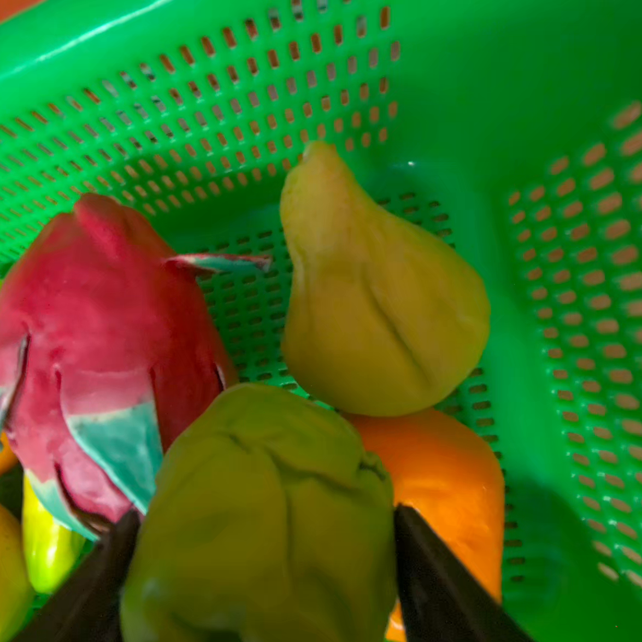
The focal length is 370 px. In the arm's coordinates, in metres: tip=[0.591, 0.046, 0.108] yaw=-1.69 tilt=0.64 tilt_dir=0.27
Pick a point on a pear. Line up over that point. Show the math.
Pear: pixel (376, 300)
Going straight down, the gripper lands at: (273, 530)
Offset right in the picture ≈ 0.027 m
Offset up in the picture ≈ 0.059 m
Picture right, in the arm's axes = (cos(yaw), sin(yaw)) = (cos(-1.69), sin(-1.69)) = (-0.119, -0.993)
Picture up, in the arm's axes = (-sin(yaw), cos(yaw)) = (0.993, -0.119)
Move = offset right × picture right + offset up × picture up = 0.027 × (-0.119, -0.993) + 0.059 × (0.993, -0.119) = (0.055, -0.034) m
Goal = tip + move = (0.591, 0.046) + (0.055, -0.034) = (0.646, 0.012) m
Length of the move = √(0.055² + (-0.034)²) = 0.065 m
Lined up before the move (within 0.02 m)? 0.065 ≥ 0.02, so no
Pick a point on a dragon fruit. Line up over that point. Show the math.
Dragon fruit: pixel (96, 340)
Going straight down, the gripper lands at: (273, 530)
Offset right in the picture ≈ -0.055 m
Offset up in the picture ≈ 0.047 m
Picture right, in the arm's axes = (cos(yaw), sin(yaw)) = (cos(-1.69), sin(-1.69)) = (-0.119, -0.993)
Picture up, in the arm's axes = (-sin(yaw), cos(yaw)) = (0.993, -0.119)
Move = offset right × picture right + offset up × picture up = -0.055 × (-0.119, -0.993) + 0.047 × (0.993, -0.119) = (0.053, 0.049) m
Goal = tip + move = (0.591, 0.046) + (0.053, 0.049) = (0.644, 0.095) m
Length of the move = √(0.053² + 0.049²) = 0.072 m
Lined up before the move (within 0.02 m)? 0.072 ≥ 0.02, so no
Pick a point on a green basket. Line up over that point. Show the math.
Green basket: pixel (608, 284)
Going straight down, the gripper lands at: (273, 530)
Offset right in the picture ≈ 0.097 m
Offset up in the picture ≈ 0.064 m
Picture right, in the arm's axes = (cos(yaw), sin(yaw)) = (cos(-1.69), sin(-1.69)) = (-0.119, -0.993)
Picture up, in the arm's axes = (-sin(yaw), cos(yaw)) = (0.993, -0.119)
Move = offset right × picture right + offset up × picture up = 0.097 × (-0.119, -0.993) + 0.064 × (0.993, -0.119) = (0.052, -0.104) m
Goal = tip + move = (0.591, 0.046) + (0.052, -0.104) = (0.643, -0.058) m
Length of the move = √(0.052² + (-0.104)²) = 0.116 m
Lined up before the move (within 0.02 m)? 0.116 ≥ 0.02, so no
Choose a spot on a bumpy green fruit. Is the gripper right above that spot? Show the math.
Bumpy green fruit: pixel (256, 482)
Going straight down, the gripper lands at: (273, 530)
Offset right in the picture ≈ 0.004 m
Offset up in the picture ≈ 0.019 m
Picture right, in the arm's axes = (cos(yaw), sin(yaw)) = (cos(-1.69), sin(-1.69)) = (-0.119, -0.993)
Picture up, in the arm's axes = (-sin(yaw), cos(yaw)) = (0.993, -0.119)
Move = offset right × picture right + offset up × picture up = 0.004 × (-0.119, -0.993) + 0.019 × (0.993, -0.119) = (0.018, -0.006) m
Goal = tip + move = (0.591, 0.046) + (0.018, -0.006) = (0.609, 0.040) m
Length of the move = √(0.018² + (-0.006)²) = 0.019 m
Lined up (within 0.02 m)? 0.019 < 0.02, so yes
